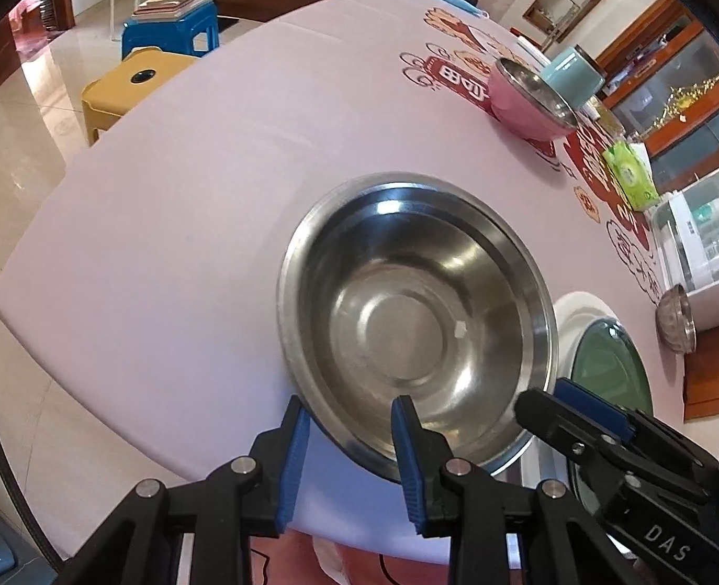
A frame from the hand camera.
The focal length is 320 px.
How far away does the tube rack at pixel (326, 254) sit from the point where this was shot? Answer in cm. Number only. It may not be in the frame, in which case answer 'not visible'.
not visible

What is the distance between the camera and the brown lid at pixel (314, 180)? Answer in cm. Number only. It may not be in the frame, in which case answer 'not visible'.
not visible

